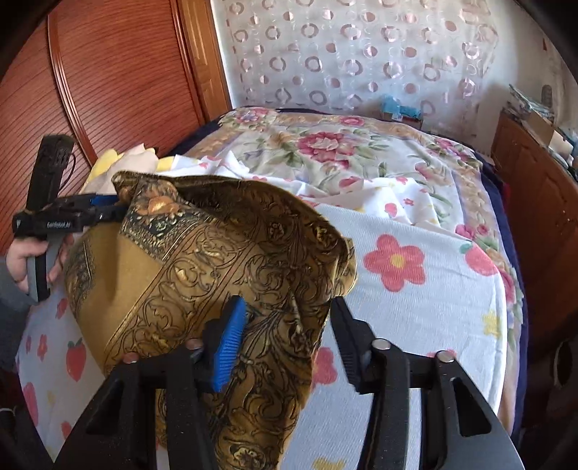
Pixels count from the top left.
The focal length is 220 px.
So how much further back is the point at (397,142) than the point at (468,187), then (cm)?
20.6
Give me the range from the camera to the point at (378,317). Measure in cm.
14.9
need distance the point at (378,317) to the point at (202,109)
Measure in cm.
137.3
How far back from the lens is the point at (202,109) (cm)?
106.3
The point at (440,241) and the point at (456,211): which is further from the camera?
point at (456,211)
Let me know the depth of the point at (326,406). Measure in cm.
11.5
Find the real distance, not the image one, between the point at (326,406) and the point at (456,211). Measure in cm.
70.7
